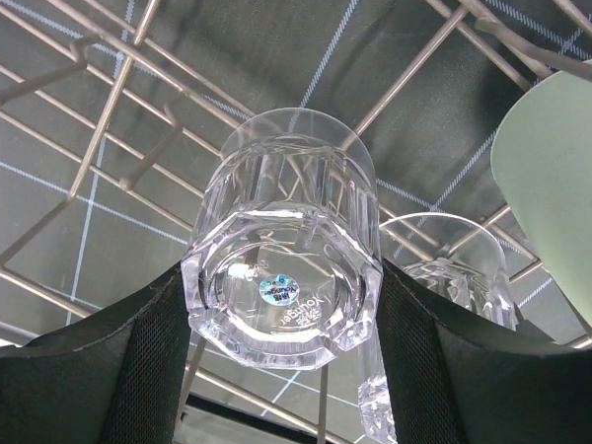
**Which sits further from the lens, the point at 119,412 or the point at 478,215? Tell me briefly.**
Probably the point at 478,215.

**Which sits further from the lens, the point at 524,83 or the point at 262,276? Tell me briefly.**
Probably the point at 524,83.

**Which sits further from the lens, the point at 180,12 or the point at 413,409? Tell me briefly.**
Probably the point at 180,12.

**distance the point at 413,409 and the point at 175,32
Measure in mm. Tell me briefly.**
About 207 mm, straight-line.

